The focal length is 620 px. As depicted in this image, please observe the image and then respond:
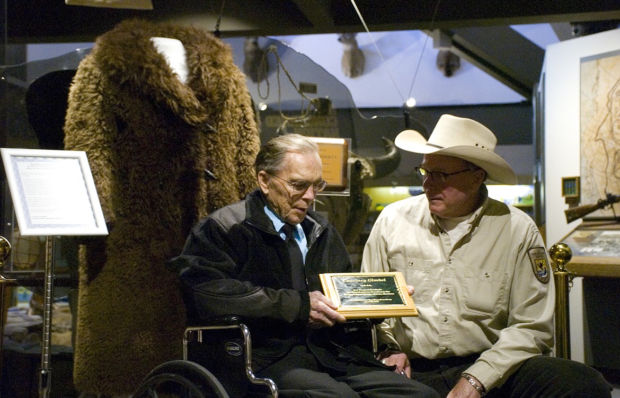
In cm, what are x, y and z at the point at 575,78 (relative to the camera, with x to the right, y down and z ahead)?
(181, -82, 424)

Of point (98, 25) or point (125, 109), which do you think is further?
point (98, 25)

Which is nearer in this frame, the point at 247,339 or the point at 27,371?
the point at 247,339

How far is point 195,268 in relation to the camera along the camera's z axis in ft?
7.48

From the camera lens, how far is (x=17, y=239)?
3.27 metres

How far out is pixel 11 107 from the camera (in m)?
3.31

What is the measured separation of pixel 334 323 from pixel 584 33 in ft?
10.9

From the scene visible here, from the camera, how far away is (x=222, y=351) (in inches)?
88.7

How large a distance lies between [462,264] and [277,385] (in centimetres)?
94

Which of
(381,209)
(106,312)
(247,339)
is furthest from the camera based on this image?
(381,209)

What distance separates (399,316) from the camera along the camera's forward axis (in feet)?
7.57

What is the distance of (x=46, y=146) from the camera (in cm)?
317

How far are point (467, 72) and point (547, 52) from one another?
66cm

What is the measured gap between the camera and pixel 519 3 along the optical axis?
4090mm

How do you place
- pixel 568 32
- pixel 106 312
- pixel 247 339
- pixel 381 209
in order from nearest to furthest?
pixel 247 339, pixel 106 312, pixel 381 209, pixel 568 32

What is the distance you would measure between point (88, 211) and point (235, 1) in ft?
7.07

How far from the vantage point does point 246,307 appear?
2.22 m

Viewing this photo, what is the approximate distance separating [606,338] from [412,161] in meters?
1.82

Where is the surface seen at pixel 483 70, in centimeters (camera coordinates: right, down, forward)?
(138, -102, 496)

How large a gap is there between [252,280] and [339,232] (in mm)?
1317

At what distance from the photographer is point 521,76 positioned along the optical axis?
15.8 ft

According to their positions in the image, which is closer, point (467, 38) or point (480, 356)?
point (480, 356)

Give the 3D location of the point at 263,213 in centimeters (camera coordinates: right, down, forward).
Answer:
(-19, 6, 247)
